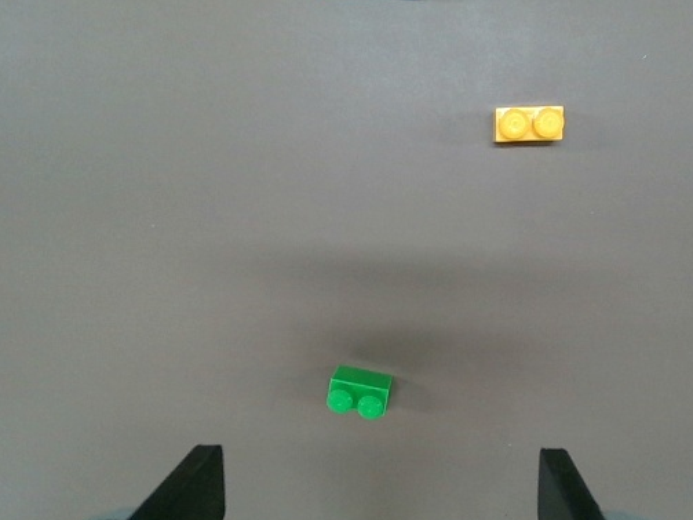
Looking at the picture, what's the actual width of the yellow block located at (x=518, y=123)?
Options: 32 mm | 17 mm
32 mm
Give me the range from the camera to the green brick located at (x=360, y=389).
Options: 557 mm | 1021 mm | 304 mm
557 mm
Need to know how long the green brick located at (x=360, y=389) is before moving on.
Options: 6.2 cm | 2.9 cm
6.2 cm
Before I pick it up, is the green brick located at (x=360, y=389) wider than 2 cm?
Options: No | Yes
Yes
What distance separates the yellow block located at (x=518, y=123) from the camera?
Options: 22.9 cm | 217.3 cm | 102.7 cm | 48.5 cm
48.5 cm
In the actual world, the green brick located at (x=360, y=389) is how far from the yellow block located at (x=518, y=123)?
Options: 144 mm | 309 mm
309 mm
